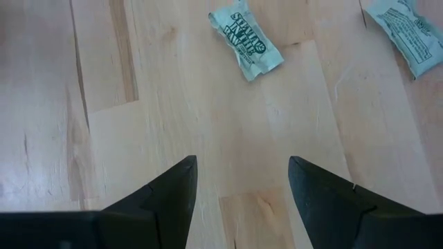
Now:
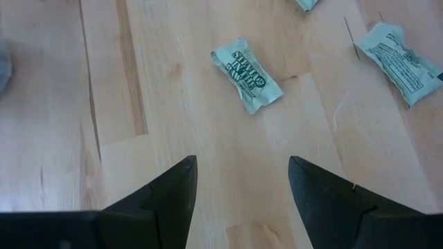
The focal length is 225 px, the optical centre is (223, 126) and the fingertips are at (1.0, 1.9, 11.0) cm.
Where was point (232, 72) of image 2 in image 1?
[230, 36]
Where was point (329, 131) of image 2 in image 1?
[330, 102]
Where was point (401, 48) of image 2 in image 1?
[412, 14]
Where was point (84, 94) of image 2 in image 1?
[69, 58]
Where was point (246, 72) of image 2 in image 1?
[246, 36]
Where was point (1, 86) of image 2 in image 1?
out of view
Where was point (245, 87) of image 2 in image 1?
[244, 52]
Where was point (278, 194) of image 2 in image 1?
[274, 166]
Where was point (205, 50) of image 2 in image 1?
[202, 11]
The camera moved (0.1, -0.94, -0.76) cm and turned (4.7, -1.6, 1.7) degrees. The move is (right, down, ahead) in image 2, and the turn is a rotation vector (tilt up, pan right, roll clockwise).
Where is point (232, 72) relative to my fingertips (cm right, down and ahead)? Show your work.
In image 1: (230, 36)
Lens distortion: small
Without the rotation = (230, 36) rotated by (-4.7, 1.6, -1.7) degrees = (234, 56)
Disparity in y = 56 − 72 = -16 px
Pixels from centre = 56 − 126 = -70 px
Depth = (focal length × move down − pixels from centre × move ahead) / disparity = (225 × (-0.94) − (-70) × (-0.76)) / (-16) = (-211.5 − 53.2) / (-16) = -264.7 / (-16) = 16.5 cm
Right of the camera = (x − centre x) × depth / focal length = (232 − 223) × 16.5 / 225 = 0.7 cm
Down from the camera = (y − centre y) × depth / focal length = (72 − 126) × 16.5 / 225 = -4.0 cm
From the fingertips = (right, down, depth) − fingertips = (0.7, -4.0, 16.5) − (1.0, 1.9, 11.0) = (-0.3, -5.9, 5.5) cm
Between the fingers? no
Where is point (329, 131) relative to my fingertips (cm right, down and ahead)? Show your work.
In image 1: (330, 102)
Lens distortion: small
Without the rotation = (330, 102) rotated by (-4.7, 1.6, -1.7) degrees = (337, 117)
Disparity in y = 117 − 131 = -14 px
Pixels from centre = 117 − 126 = -9 px
Depth = (focal length × move down − pixels from centre × move ahead) / disparity = (225 × (-0.94) − (-9) × (-0.76)) / (-14) = (-211.5 − 6.84) / (-14) = -218.34 / (-14) = 15.6 cm
Right of the camera = (x − centre x) × depth / focal length = (329 − 223) × 15.6 / 225 = 7.3 cm
Down from the camera = (y − centre y) × depth / focal length = (131 − 126) × 15.6 / 225 = 0.3 cm
From the fingertips = (right, down, depth) − fingertips = (7.3, 0.3, 15.6) − (1.0, 1.9, 11.0) = (6.3, -1.6, 4.6) cm
Between the fingers? no
